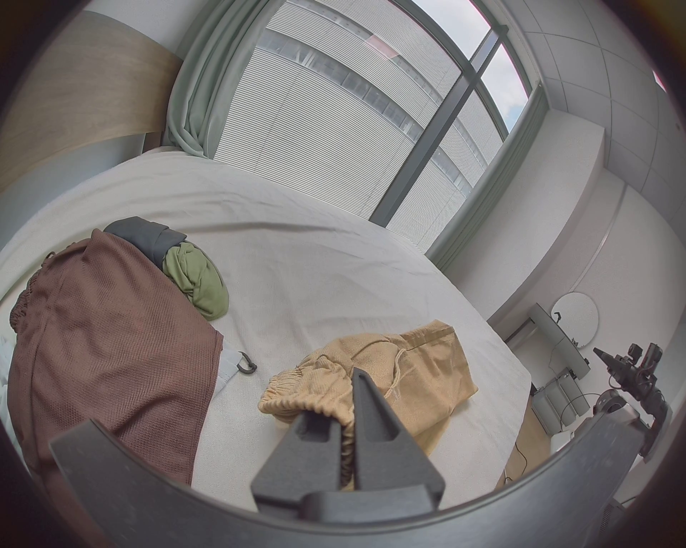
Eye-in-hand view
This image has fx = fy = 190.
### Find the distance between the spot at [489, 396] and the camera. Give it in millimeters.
approximately 383 millimeters

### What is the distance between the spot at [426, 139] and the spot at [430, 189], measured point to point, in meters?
approximately 0.429 meters

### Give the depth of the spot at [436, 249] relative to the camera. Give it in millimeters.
approximately 1772 millimeters

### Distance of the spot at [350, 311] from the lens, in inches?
approximately 15.8 inches

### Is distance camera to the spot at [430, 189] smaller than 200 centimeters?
yes

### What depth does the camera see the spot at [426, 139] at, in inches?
approximately 46.0 inches

